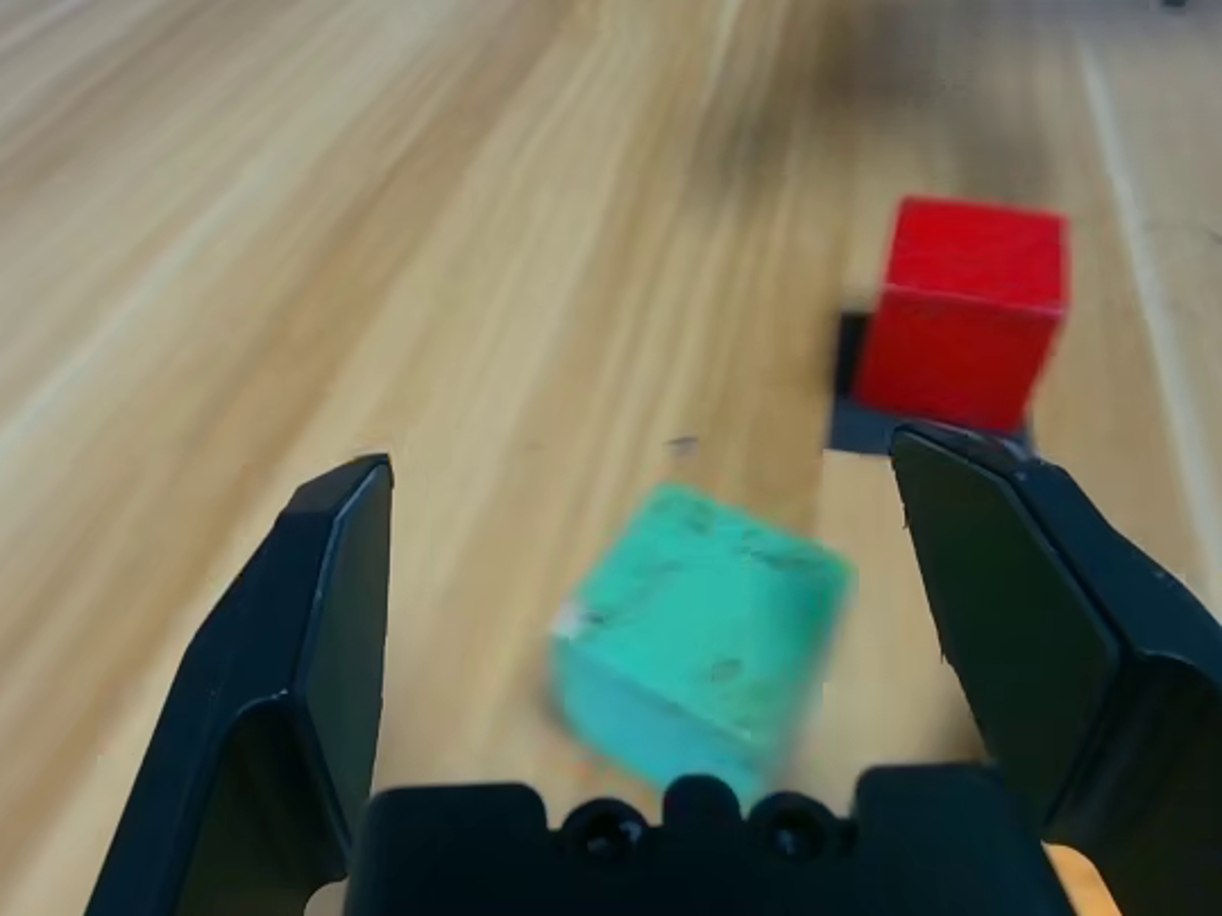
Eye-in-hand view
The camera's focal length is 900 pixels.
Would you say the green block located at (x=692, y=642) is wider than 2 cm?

yes

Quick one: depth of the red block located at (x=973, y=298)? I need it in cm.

about 20.2 cm

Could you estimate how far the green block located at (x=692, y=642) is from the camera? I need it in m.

about 0.148 m

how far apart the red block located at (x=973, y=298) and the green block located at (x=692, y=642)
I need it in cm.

about 11.2 cm

